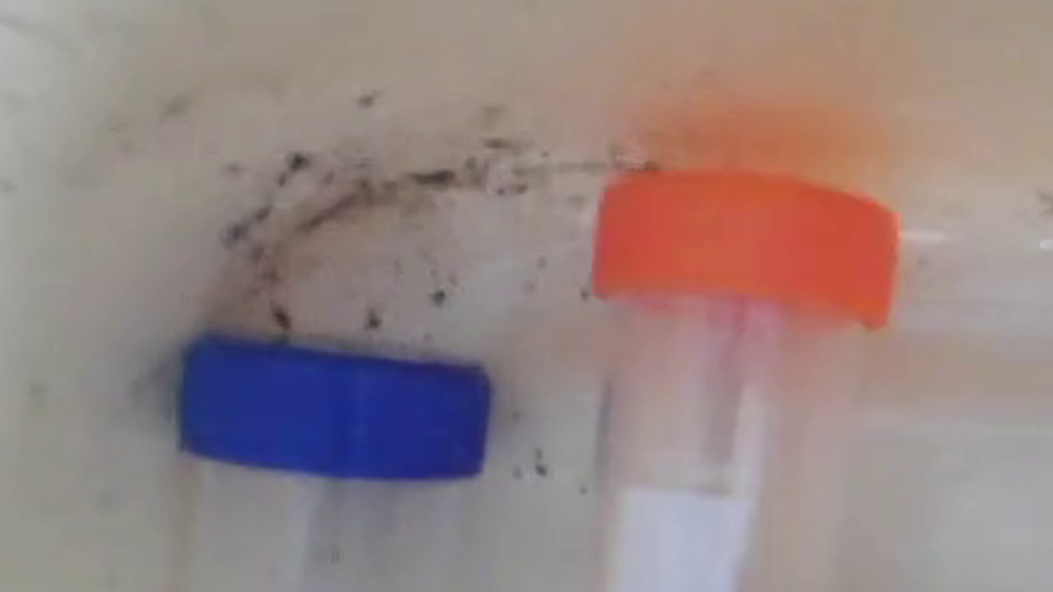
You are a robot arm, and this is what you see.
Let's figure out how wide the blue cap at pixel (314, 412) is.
0.6 in
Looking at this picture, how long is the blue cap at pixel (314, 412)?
1.5 in
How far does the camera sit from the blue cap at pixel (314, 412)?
5.9 in
